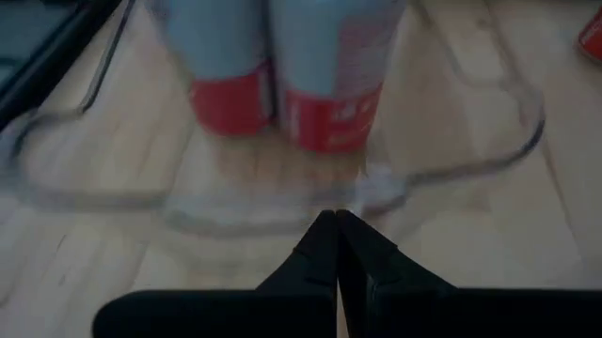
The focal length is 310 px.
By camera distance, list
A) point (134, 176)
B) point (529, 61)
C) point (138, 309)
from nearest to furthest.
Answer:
point (138, 309) < point (134, 176) < point (529, 61)

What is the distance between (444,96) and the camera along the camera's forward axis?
0.234 m

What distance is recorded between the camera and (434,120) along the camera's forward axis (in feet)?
0.728

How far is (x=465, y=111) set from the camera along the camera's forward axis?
22.6 centimetres

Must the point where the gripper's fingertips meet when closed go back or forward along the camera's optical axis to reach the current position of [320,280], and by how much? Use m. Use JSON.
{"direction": "back", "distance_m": 0.049}

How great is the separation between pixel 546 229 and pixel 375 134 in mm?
117

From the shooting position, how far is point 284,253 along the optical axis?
0.569 ft

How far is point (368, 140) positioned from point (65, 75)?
0.252 metres

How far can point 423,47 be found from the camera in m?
0.264

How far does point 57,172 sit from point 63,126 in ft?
0.136

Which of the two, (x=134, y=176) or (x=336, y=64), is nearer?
(x=336, y=64)

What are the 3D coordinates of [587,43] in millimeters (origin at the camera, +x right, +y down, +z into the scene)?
(243, -110, 258)

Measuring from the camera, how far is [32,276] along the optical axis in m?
0.168

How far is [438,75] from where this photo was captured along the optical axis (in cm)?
24.6

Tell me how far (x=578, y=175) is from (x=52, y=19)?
1.463ft

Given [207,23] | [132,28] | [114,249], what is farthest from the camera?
[132,28]

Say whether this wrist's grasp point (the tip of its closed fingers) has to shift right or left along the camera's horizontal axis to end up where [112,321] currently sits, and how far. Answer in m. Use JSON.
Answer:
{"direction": "left", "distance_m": 0.033}

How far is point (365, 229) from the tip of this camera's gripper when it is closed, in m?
0.024

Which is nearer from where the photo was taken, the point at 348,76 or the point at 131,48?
the point at 348,76

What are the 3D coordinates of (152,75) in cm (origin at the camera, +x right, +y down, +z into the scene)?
(-12.4, -8.0, 24.9)

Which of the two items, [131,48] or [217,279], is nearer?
[217,279]

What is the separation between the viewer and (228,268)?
0.557 ft

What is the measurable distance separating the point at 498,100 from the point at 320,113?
0.489 feet

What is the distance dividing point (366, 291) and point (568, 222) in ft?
0.604

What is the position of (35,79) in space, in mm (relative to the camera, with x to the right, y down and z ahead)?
(-213, -74, 240)

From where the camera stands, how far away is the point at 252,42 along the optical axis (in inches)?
6.43

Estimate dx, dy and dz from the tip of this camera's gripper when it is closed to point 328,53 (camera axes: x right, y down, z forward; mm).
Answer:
(2, -76, 37)
